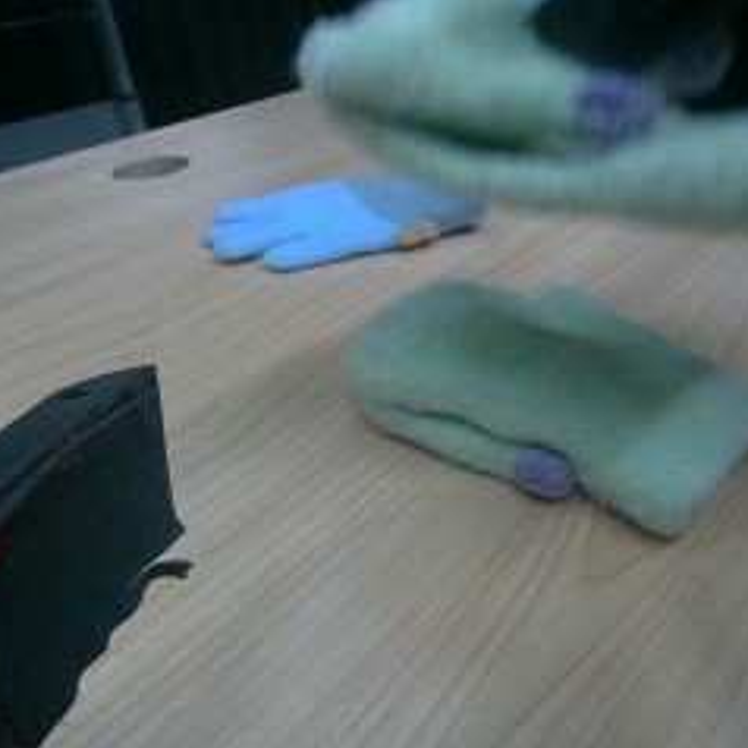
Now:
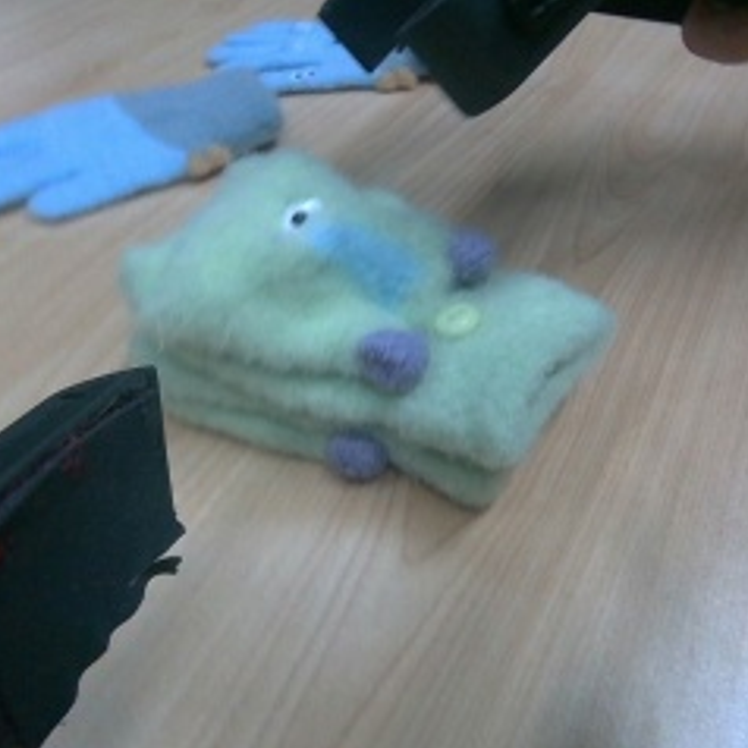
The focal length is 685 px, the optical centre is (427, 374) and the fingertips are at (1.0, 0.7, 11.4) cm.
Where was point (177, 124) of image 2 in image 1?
[393, 204]
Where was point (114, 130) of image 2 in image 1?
[340, 206]
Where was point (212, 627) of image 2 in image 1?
[391, 608]
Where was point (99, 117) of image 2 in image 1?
[328, 196]
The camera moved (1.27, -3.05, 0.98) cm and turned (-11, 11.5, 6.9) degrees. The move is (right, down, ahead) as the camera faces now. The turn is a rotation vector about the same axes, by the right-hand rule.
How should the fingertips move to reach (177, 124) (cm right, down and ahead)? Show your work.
In image 1: (393, 204)
Lens distortion: small
Without the rotation = (393, 204) rotated by (11, -11.5, -6.9) degrees = (213, 61)
Parallax in y = 61 − 124 = -63 px
Pixels from centre = 61 − 374 = -313 px
Depth = (focal length × move down − pixels from centre × move ahead) / parallax = (685 × (-3.05) − (-313) × 0.98) / (-63) = (-2089.25 − (-306.74)) / (-63) = -1782.51 / (-63) = 28.3 cm
Right of the camera = (x − centre x) × depth / focal length = (177 − 427) × 28.3 / 685 = -10.3 cm
Down from the camera = (y − centre y) × depth / focal length = (124 − 374) × 28.3 / 685 = -10.3 cm
From the fingertips = (right, down, depth) − fingertips = (-10.3, -10.3, 28.3) − (1.0, 0.7, 11.4) = (-11.3, -11.0, 16.9) cm
Between the fingers? no
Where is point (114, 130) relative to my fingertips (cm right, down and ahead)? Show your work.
In image 1: (340, 206)
Lens distortion: small
Without the rotation = (340, 206) rotated by (11, -11.5, -6.9) degrees = (152, 67)
Parallax in y = 67 − 130 = -63 px
Pixels from centre = 67 − 374 = -307 px
Depth = (focal length × move down − pixels from centre × move ahead) / parallax = (685 × (-3.05) − (-307) × 0.98) / (-63) = (-2089.25 − (-300.86)) / (-63) = -1788.39 / (-63) = 28.4 cm
Right of the camera = (x − centre x) × depth / focal length = (114 − 427) × 28.4 / 685 = -13.0 cm
Down from the camera = (y − centre y) × depth / focal length = (130 − 374) × 28.4 / 685 = -10.1 cm
From the fingertips = (right, down, depth) − fingertips = (-13.0, -10.1, 28.4) − (1.0, 0.7, 11.4) = (-14.0, -10.8, 17.0) cm
Between the fingers? no
